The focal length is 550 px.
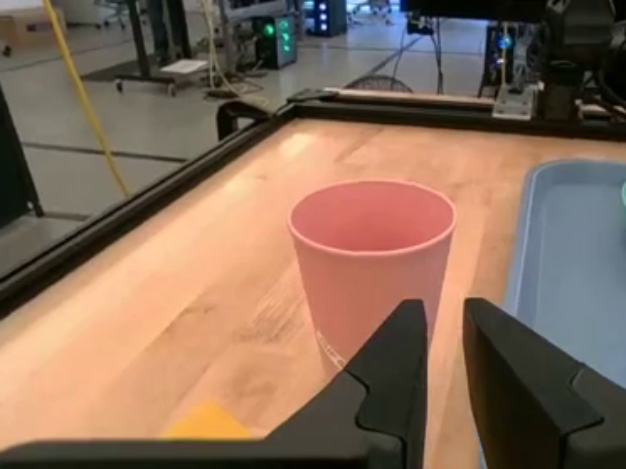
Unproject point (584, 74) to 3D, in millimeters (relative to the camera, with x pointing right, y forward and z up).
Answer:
(342, 640, 202)

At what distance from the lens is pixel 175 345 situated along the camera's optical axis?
349 millimetres

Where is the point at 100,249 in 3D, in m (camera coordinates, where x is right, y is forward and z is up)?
(-0.168, 0.463, -0.012)

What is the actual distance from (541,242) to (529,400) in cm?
39.8

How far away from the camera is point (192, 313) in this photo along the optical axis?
379 millimetres

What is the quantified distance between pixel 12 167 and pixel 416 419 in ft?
8.376

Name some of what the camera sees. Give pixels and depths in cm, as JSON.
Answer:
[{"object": "pink cup", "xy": [372, 264], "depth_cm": 23.3}]

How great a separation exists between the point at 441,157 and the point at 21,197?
217.8cm

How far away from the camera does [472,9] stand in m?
1.039

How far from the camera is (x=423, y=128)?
721 millimetres

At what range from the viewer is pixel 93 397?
31.5 cm

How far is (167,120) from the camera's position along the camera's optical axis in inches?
140.96

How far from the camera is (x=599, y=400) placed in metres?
0.061

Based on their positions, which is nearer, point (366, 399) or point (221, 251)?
point (366, 399)

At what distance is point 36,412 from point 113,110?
151.87 inches

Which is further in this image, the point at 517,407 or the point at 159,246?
the point at 159,246

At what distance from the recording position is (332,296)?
0.821 ft

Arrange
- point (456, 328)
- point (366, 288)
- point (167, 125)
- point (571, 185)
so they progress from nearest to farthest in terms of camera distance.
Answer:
point (366, 288)
point (456, 328)
point (571, 185)
point (167, 125)
